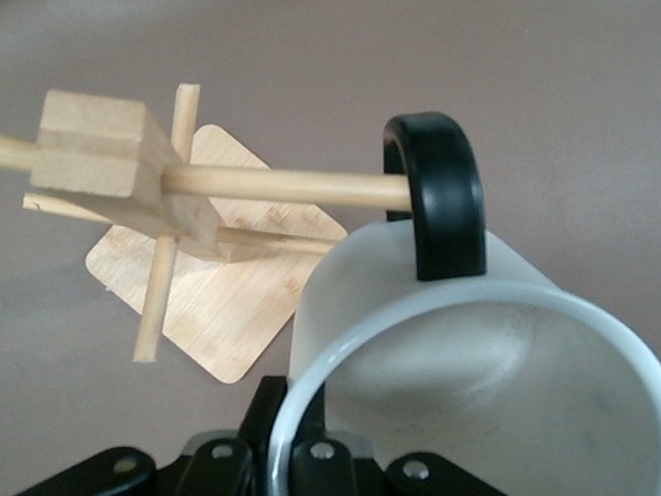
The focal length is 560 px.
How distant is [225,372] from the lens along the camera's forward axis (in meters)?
0.456

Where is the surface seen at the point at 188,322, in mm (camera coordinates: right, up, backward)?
(-115, -60, -455)

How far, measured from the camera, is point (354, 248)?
0.180 m

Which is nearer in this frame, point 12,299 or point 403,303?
point 403,303

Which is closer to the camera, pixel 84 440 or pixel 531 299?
pixel 531 299

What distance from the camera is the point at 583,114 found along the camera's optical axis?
0.515 metres

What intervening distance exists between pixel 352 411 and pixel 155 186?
0.366 feet

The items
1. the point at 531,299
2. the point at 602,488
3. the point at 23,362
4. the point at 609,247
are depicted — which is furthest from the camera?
the point at 609,247

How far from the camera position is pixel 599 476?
152mm

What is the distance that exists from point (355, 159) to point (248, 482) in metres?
0.397

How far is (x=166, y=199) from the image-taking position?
0.175 metres

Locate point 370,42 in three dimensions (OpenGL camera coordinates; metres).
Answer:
(0.036, 0.187, -0.499)

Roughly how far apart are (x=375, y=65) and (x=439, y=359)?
35.6 cm

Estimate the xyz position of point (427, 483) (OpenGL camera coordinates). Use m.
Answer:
(0.019, -0.045, -0.109)

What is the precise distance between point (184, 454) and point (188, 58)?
0.424m

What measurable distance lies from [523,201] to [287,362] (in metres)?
0.252

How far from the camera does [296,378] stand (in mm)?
134

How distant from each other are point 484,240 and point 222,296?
0.357 meters

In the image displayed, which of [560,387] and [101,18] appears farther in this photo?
[101,18]

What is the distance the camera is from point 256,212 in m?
0.467

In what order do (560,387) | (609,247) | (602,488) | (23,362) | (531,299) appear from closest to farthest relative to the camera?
1. (531,299)
2. (602,488)
3. (560,387)
4. (23,362)
5. (609,247)

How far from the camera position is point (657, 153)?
519 millimetres

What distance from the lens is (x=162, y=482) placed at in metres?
0.117
